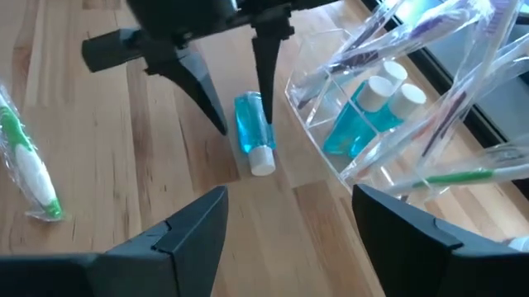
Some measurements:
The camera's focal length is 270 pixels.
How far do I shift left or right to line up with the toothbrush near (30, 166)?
left by 19.5 centimetres

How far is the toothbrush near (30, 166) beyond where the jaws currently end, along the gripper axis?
around 8.9 centimetres

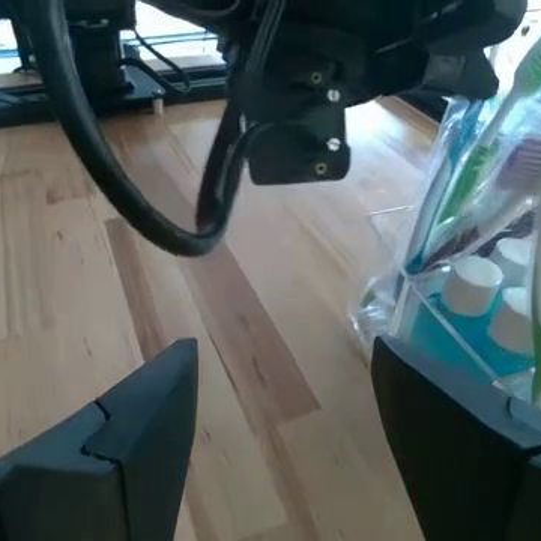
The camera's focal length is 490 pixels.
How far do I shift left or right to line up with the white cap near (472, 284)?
right by 9.3 centimetres

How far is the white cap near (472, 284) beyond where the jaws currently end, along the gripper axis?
around 11.1 centimetres

